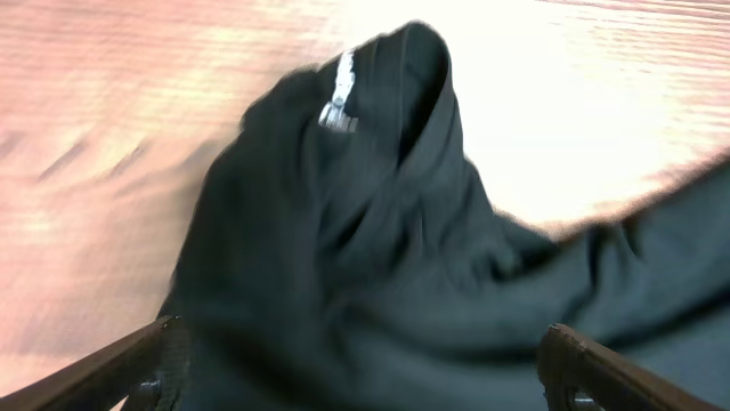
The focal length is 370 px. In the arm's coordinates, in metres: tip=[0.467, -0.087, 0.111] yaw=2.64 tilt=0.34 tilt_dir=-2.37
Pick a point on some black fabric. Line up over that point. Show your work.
Black fabric: at (371, 297)
Spot straight below the gripper: (344, 241)
Error right in the picture ≈ 0.015 m
Error up in the picture ≈ -0.032 m
Picture right, in the arm's axes = (cos(yaw), sin(yaw)) = (cos(2.64), sin(2.64)) = (-0.877, 0.481)
Picture up, in the arm's axes = (-sin(yaw), cos(yaw)) = (-0.481, -0.877)
Move = error right × picture right + error up × picture up = 0.015 × (-0.877, 0.481) + (-0.032) × (-0.481, -0.877) = (0.002, 0.035) m
New position = tip + move = (0.467, -0.087) + (0.002, 0.035) = (0.469, -0.052) m
Distance to move = √(0.002² + 0.035²) = 0.035 m
Already lined up (within 0.02 m)? 0.035 ≥ 0.02, so no
